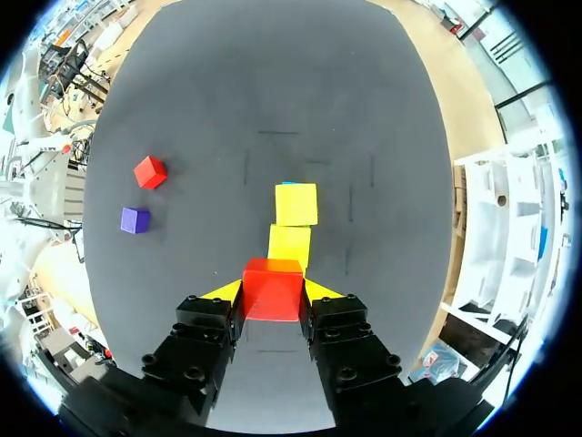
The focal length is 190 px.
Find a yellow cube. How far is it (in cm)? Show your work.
Position in the image: (296, 199)
Edge pixels: (275, 204), (316, 204)
Span in pixels = 316 − 275 = 41 px
True span ≈ 3.0 cm
Distance from the camera = focal length × true span ÷ span in pixels = 190 × 3.0 ÷ 41 = 13.9 cm
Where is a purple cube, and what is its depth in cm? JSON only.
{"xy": [134, 218], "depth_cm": 19.4}
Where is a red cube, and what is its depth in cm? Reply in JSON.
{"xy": [150, 170], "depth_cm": 19.6}
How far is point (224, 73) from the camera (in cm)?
22.6
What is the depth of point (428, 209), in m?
0.23
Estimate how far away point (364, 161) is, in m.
0.23
